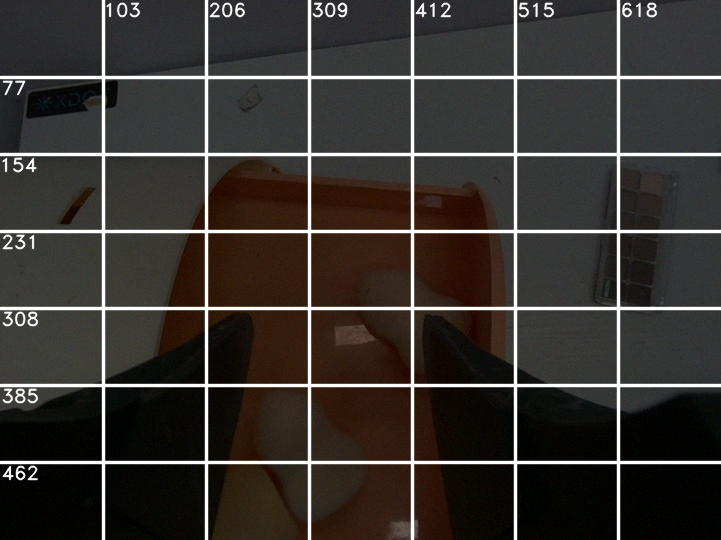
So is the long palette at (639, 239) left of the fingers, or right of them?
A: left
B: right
B: right
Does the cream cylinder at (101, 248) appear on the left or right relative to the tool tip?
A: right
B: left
B: left
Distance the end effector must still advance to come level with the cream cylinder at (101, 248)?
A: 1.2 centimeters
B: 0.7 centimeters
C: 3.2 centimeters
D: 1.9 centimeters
C: 3.2 centimeters
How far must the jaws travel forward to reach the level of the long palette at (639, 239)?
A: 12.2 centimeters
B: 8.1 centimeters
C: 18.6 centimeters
C: 18.6 centimeters
